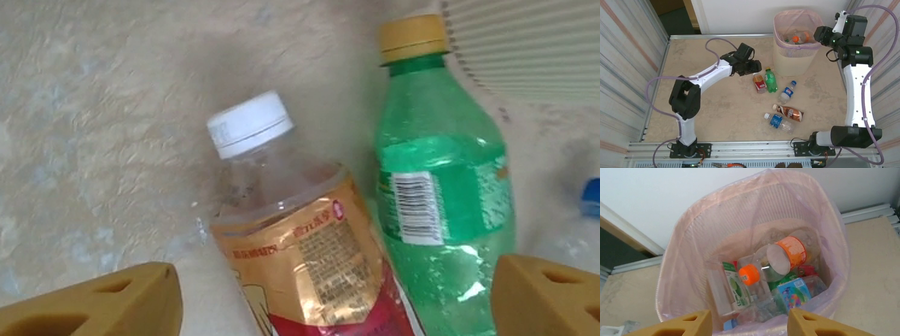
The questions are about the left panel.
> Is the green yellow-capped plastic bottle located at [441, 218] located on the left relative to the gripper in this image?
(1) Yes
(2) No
(2)
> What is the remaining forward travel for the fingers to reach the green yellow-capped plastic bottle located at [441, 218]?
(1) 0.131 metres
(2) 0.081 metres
(2)
